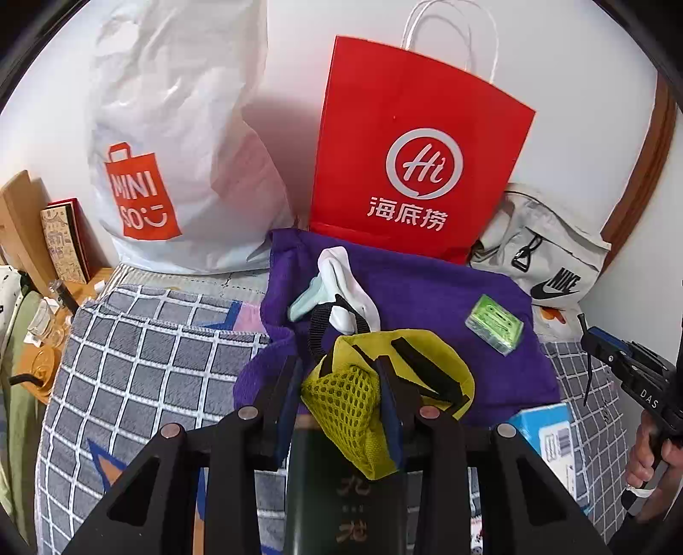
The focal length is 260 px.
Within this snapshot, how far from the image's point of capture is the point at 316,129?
30.5 cm

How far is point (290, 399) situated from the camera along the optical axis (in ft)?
0.293

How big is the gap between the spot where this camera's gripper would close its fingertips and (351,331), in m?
0.092

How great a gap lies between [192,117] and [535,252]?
0.449 metres

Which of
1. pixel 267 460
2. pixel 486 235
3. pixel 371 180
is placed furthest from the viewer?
pixel 486 235

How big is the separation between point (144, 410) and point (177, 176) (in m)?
0.209

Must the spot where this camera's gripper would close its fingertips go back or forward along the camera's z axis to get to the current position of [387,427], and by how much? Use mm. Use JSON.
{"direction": "back", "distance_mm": 48}

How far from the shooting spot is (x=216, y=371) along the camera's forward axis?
0.222m

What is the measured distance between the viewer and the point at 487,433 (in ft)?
0.220

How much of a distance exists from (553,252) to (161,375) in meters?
0.534

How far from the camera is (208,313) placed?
0.849 feet

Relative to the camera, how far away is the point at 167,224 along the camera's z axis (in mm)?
197

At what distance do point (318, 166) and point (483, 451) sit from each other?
0.907ft

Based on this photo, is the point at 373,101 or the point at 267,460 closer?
the point at 267,460

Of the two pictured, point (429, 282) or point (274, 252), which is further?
point (429, 282)

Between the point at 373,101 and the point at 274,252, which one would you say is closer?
the point at 373,101

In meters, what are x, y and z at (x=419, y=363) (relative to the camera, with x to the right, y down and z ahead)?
(0.047, 0.038, 0.142)

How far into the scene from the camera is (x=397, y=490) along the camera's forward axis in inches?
5.22

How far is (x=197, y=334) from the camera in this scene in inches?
9.51

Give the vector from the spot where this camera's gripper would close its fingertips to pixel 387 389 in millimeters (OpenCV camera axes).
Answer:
(19, 0, -39)

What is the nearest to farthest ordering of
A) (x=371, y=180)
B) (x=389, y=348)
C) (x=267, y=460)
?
(x=267, y=460), (x=389, y=348), (x=371, y=180)

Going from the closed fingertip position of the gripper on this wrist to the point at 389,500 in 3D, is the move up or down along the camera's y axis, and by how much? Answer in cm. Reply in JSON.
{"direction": "down", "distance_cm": 9.5}

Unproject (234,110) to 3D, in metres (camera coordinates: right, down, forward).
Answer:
(-0.077, -0.140, 0.149)

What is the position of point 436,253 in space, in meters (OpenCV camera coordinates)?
(0.134, -0.058, 0.332)

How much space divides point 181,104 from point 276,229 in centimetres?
17.2

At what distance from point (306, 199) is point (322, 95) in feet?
0.494

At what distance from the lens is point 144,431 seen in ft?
0.544
